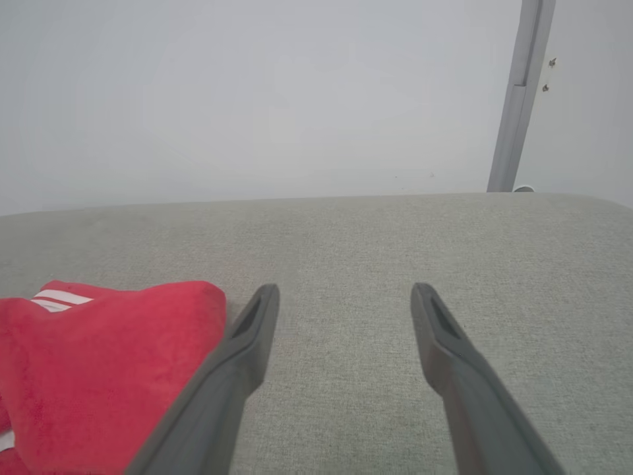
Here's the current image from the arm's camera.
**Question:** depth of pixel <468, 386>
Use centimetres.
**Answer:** roughly 6.8 centimetres

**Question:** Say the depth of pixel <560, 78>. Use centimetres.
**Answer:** roughly 52.3 centimetres

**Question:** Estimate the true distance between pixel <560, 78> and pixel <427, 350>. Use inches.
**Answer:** roughly 25.9 inches

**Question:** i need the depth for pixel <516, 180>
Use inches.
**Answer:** roughly 25.1 inches

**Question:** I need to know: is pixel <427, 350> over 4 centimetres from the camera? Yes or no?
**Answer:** yes

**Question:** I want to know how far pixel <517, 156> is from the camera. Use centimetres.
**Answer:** roughly 60.0 centimetres

